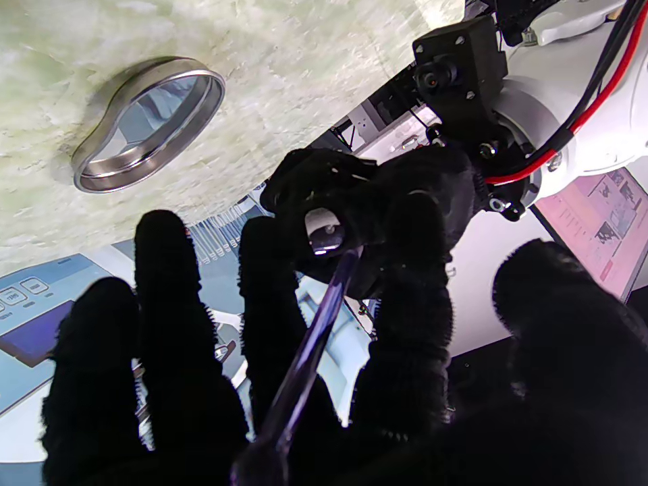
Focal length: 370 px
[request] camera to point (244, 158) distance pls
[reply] ~0.696 meters
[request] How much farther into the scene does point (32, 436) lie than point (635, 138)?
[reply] ~0.215 meters
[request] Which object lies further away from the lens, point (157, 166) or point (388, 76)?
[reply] point (388, 76)
